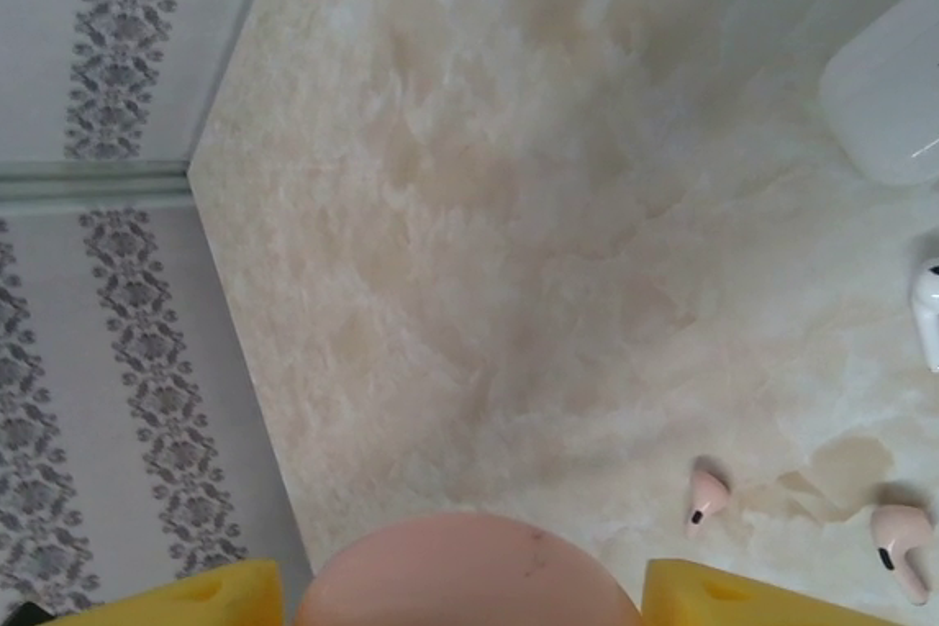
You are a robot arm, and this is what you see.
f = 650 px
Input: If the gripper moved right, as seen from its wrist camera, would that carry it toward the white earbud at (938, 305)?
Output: yes
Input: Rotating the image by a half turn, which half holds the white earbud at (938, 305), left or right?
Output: left
